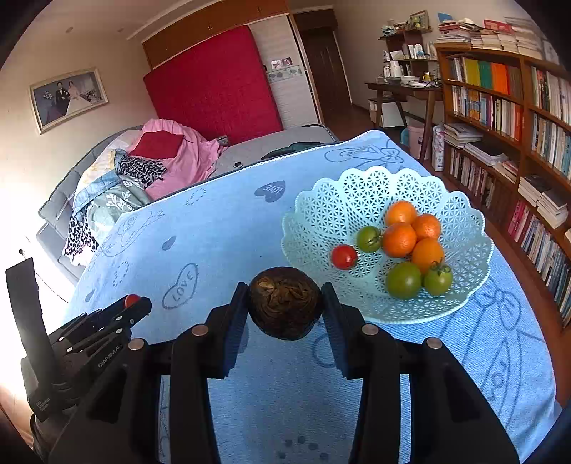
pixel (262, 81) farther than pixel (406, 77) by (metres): 1.13
